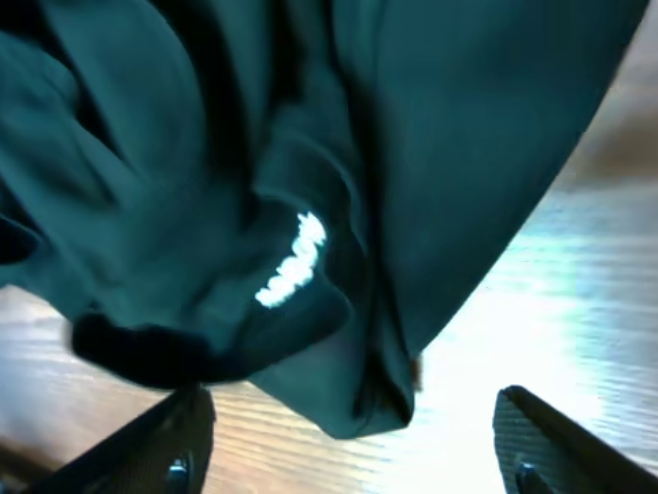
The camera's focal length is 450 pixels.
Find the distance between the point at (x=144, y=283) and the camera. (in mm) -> 130 millimeters
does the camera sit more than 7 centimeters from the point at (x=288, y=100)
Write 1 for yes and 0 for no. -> 1
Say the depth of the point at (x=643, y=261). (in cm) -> 11.8 centimeters
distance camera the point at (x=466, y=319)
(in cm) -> 15.3 centimeters
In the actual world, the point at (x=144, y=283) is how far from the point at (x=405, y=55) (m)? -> 0.094 meters
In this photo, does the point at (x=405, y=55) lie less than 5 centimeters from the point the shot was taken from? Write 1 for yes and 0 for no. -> 0
